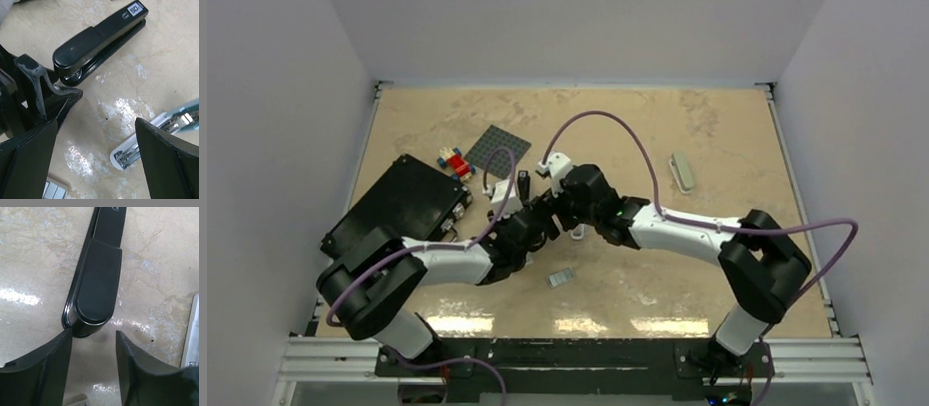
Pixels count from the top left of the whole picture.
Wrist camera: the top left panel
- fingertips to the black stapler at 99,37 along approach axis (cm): 9.9
